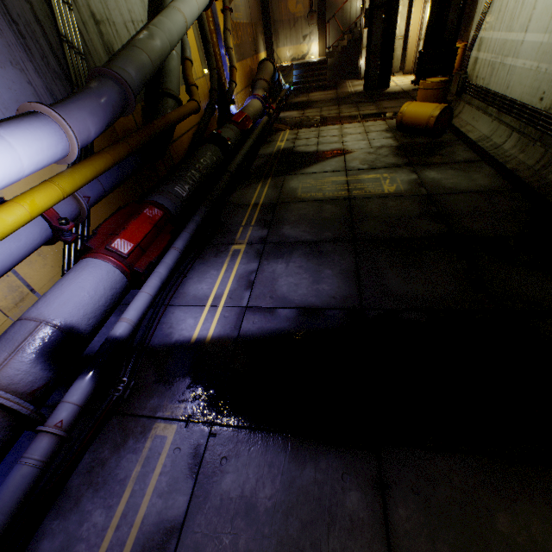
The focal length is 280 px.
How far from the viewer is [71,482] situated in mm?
2428

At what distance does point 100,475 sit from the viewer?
2.44m

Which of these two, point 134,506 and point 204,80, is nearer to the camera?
point 134,506

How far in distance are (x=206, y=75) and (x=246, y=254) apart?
8.20 meters

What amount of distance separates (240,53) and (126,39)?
928 centimetres

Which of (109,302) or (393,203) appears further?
(393,203)

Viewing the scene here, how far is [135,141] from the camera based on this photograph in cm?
438

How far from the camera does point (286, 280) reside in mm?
4039

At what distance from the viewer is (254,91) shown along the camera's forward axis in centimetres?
1246

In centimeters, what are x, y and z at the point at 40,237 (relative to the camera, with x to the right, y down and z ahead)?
(-280, -46, 328)

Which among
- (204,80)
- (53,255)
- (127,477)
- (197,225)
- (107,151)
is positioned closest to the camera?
(127,477)

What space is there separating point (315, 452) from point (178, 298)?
2.70m

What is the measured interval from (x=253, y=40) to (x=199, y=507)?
1969cm

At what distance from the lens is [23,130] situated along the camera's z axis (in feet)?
8.80

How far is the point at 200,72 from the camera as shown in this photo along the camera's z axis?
8.95 metres

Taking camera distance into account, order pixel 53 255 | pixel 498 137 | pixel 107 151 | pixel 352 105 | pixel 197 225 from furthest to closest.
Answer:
1. pixel 352 105
2. pixel 498 137
3. pixel 197 225
4. pixel 53 255
5. pixel 107 151

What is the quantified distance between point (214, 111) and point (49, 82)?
5799mm

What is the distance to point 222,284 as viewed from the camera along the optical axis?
4.16 meters

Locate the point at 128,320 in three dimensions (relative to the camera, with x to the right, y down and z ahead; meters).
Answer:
(-1.84, 0.55, 3.43)

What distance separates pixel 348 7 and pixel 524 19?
1513cm

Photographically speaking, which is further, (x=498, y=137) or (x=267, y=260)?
(x=498, y=137)

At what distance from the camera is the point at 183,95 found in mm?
7891

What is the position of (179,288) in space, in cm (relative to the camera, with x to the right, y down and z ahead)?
(-147, 19, 422)
